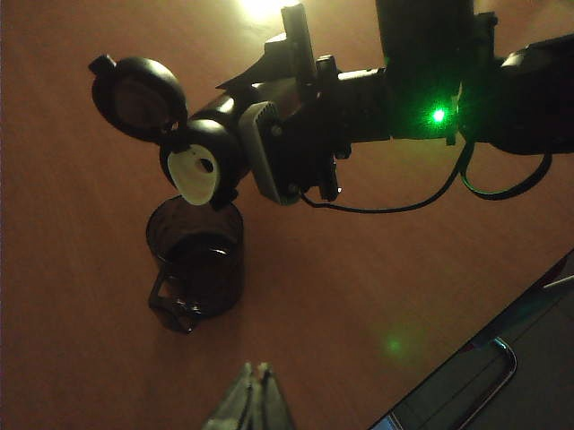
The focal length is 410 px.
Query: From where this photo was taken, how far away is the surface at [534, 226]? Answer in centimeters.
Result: 47.8
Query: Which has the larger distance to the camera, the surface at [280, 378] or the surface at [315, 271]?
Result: surface at [315, 271]
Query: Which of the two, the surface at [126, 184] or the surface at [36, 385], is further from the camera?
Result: surface at [126, 184]
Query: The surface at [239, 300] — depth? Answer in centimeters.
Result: 39.5
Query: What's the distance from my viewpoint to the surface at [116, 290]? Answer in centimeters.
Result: 39.5
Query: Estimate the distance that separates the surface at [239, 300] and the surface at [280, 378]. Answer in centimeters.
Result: 8.3
